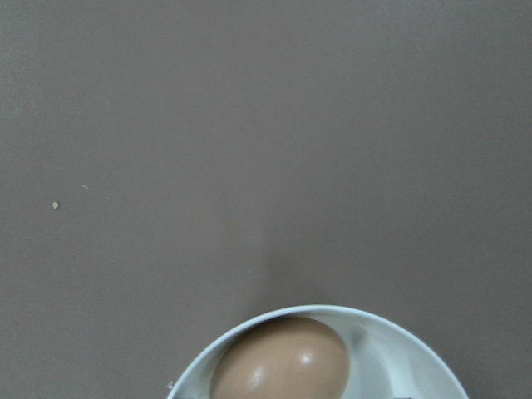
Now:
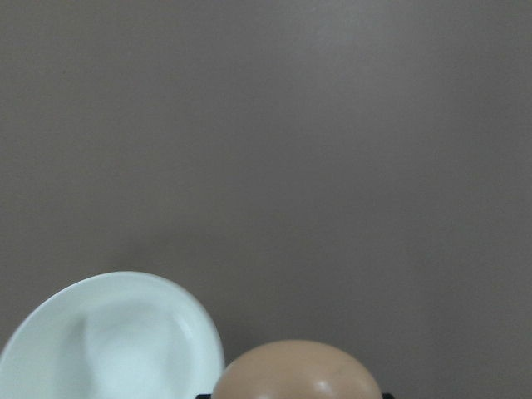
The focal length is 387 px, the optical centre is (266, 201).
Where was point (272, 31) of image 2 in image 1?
out of view
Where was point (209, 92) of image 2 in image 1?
out of view
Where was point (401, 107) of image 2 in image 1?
out of view
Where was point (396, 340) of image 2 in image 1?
out of view
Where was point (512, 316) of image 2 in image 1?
out of view
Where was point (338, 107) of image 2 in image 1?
out of view
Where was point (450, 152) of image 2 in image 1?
out of view
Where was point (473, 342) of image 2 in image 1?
out of view
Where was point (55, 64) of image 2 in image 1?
out of view
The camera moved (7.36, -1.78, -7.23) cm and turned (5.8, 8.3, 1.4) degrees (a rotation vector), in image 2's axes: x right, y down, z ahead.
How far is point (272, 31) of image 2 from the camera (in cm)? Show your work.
In image 1: out of view, so can't triangulate
Depth ≈ 31.3 cm
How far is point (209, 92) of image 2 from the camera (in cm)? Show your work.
In image 1: out of view, so can't triangulate
Depth ≈ 29.5 cm
